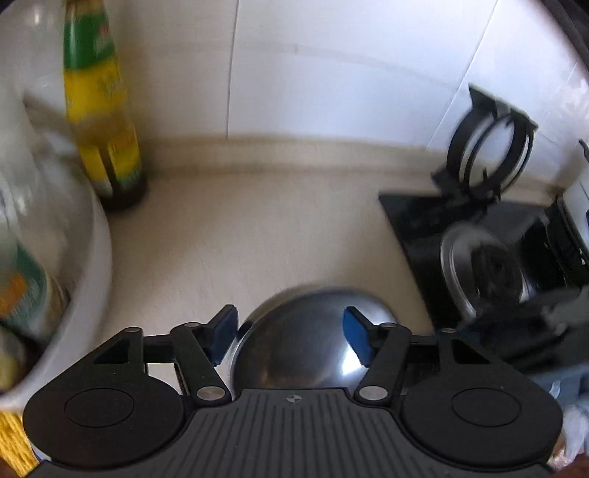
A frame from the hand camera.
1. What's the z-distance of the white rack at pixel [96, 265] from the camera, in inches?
8.0 inches
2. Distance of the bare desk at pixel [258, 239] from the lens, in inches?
11.8 inches
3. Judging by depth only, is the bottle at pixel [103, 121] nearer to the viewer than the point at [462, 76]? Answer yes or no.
yes
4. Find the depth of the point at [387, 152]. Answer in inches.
15.5 inches
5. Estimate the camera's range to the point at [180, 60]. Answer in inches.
9.0 inches
